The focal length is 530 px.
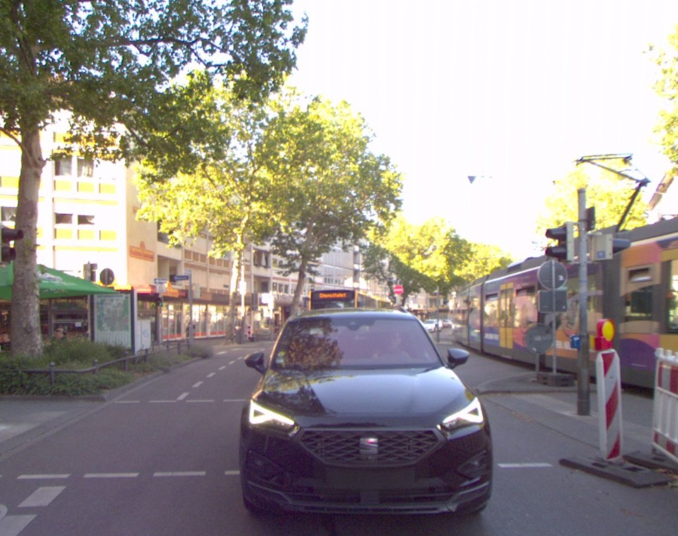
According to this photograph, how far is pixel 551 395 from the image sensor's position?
10641 millimetres

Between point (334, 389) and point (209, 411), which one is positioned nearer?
point (334, 389)

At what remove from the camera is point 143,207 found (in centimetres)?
3402

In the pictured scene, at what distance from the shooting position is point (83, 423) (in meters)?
8.12

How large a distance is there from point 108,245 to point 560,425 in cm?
2881

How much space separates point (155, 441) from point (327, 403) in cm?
414

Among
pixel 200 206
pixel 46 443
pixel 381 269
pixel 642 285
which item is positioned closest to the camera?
pixel 46 443

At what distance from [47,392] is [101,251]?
23257 mm

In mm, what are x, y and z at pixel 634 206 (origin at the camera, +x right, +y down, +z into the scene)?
(26581, -5374, 53246)

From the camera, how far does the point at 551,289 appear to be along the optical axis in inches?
458

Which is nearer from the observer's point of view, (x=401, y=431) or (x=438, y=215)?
(x=401, y=431)

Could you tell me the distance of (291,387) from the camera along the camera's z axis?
4436mm

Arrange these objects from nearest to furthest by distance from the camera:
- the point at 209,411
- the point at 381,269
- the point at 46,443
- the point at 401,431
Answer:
the point at 401,431, the point at 46,443, the point at 209,411, the point at 381,269

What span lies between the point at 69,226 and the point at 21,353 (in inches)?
852

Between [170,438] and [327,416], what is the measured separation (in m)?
4.43

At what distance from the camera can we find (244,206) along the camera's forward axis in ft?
105

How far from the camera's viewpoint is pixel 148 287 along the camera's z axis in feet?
96.9

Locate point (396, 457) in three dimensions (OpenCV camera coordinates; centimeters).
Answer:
(33, 114, 314)

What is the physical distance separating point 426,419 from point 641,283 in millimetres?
8457

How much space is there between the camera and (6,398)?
31.0 feet

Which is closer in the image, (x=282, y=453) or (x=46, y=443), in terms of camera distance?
(x=282, y=453)

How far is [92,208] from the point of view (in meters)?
30.7

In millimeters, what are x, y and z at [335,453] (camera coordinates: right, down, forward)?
(-36, 1129, 3152)
